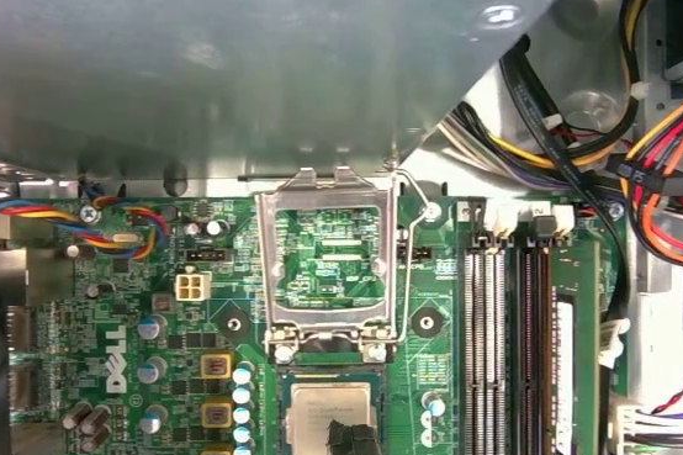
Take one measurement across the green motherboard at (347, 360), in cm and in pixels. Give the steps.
Physical size ≈ 20.6 cm
Edge pixels: (34, 373), (597, 350)
Size in the image = √((597 - 34)² + (373 - 350)²) = 563 px
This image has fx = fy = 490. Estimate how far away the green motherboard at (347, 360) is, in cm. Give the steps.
Distance = focal length × physical size / size in the image = 490 × 20.6 / 563 = 17.9 cm
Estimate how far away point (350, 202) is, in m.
0.169
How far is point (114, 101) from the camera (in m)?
0.098
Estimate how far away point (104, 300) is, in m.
0.191
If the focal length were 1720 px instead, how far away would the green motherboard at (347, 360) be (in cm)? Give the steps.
Distance = focal length × physical size / size in the image = 1720 × 20.6 / 563 = 62.9 cm
